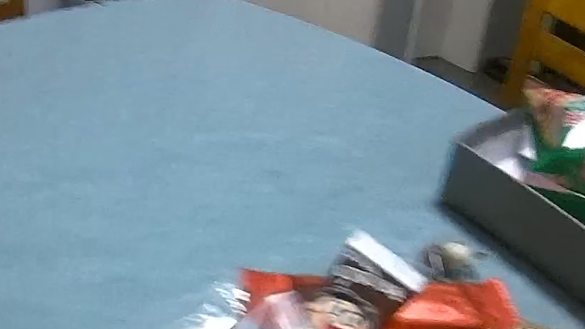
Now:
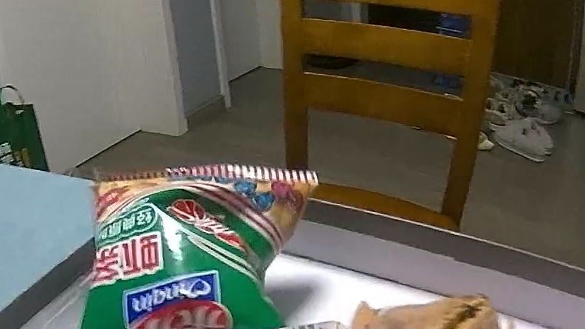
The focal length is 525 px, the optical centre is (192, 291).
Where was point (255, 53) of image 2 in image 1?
[440, 42]
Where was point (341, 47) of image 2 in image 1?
[565, 66]
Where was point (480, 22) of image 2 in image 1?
out of view
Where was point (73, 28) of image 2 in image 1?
out of view
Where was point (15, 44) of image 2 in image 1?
out of view
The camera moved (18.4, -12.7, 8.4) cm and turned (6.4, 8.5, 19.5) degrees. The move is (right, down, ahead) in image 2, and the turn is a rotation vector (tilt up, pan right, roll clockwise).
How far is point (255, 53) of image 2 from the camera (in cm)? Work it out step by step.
Same point in image 1: (440, 42)
Lens distortion: too large to triangulate
Estimated depth ≈ 308.9 cm
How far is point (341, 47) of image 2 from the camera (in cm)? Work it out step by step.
Same point in image 1: (565, 66)
Lens distortion: too large to triangulate
Estimated depth ≈ 87.5 cm
